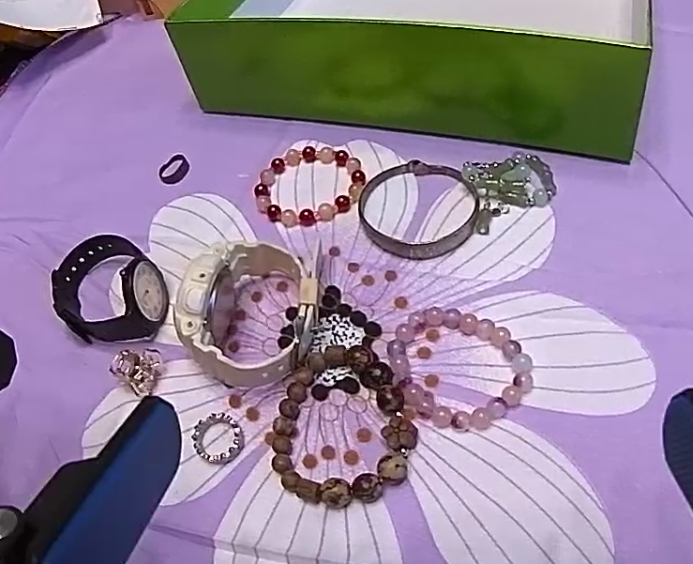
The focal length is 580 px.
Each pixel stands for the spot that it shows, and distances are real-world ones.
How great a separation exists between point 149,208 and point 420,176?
161mm

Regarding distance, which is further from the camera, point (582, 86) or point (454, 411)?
point (582, 86)

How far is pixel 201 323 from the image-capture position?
0.237m

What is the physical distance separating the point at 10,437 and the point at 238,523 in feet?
0.459

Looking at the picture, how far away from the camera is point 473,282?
25.8cm

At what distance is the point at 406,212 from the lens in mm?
290

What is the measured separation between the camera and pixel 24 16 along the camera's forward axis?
434mm

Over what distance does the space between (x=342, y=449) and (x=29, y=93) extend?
1.449 ft

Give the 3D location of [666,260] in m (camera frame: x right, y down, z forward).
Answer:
(0.149, -0.008, 0.241)

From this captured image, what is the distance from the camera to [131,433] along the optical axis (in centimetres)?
10.0

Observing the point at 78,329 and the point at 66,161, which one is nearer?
the point at 78,329

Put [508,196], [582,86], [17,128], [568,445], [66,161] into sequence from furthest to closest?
[17,128] → [66,161] → [508,196] → [582,86] → [568,445]

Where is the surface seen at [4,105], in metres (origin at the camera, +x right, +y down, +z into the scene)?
(-0.328, -0.154, 0.456)

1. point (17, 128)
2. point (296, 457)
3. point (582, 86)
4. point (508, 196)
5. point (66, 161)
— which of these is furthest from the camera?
point (17, 128)

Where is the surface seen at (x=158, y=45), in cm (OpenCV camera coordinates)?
(-16.7, -19.8, 45.0)

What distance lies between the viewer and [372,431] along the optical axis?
22.9 cm

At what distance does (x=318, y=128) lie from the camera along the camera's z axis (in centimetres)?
34.1

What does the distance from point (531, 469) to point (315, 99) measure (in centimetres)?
23.4

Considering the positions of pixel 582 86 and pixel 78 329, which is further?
pixel 78 329

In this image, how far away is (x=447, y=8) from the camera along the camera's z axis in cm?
39.3

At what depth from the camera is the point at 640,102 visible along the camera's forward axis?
24.4cm

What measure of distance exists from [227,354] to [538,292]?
0.144m

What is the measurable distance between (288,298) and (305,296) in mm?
28
